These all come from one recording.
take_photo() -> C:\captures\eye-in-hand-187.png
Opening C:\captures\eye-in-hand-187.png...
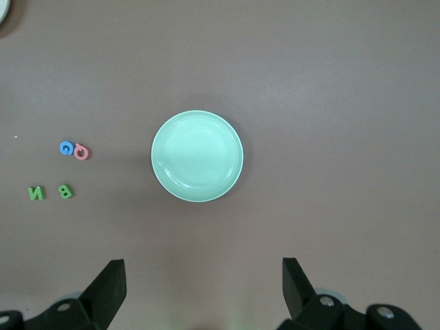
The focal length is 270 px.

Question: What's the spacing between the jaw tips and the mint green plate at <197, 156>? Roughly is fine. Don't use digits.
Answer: seventeen inches

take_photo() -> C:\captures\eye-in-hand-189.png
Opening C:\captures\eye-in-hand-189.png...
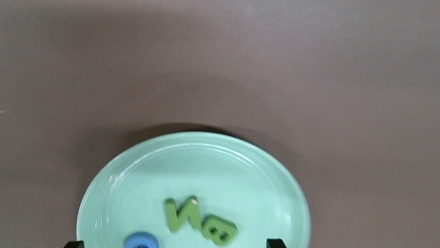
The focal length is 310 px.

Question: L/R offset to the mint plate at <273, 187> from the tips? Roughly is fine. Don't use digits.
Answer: right three inches

